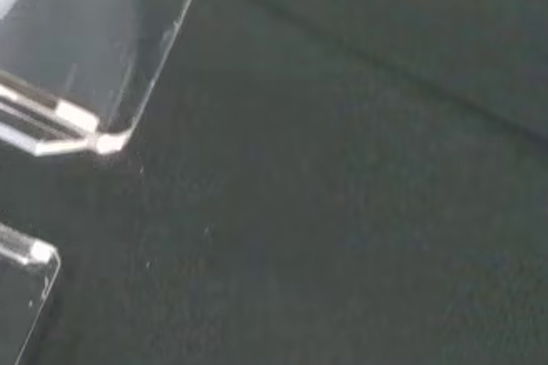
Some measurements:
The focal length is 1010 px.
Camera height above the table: 31 centimetres.
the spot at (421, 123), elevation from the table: 0 centimetres.
